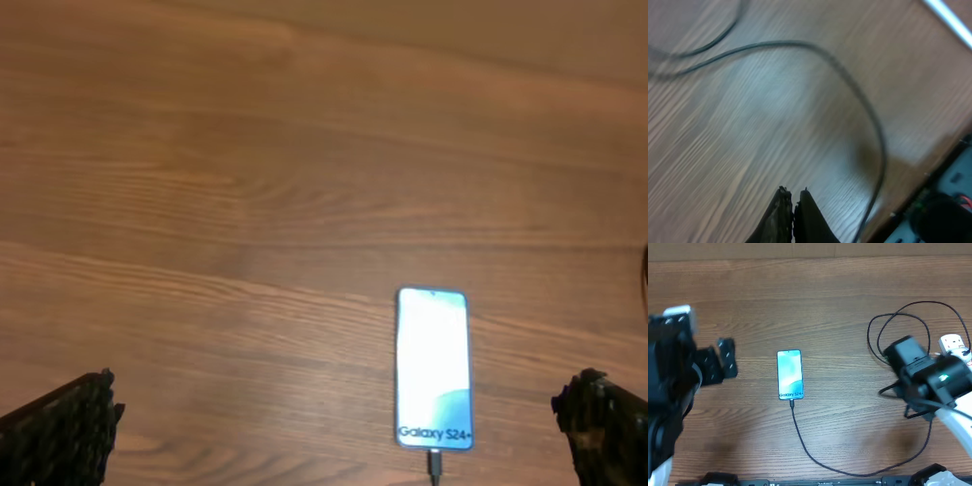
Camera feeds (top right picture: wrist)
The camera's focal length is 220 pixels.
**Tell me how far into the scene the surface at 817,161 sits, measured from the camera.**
30.2 cm.

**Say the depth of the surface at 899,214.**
28.1 cm.

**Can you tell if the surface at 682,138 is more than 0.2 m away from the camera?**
Yes.

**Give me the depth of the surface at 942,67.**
30.2 cm.

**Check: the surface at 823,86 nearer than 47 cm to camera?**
Yes.

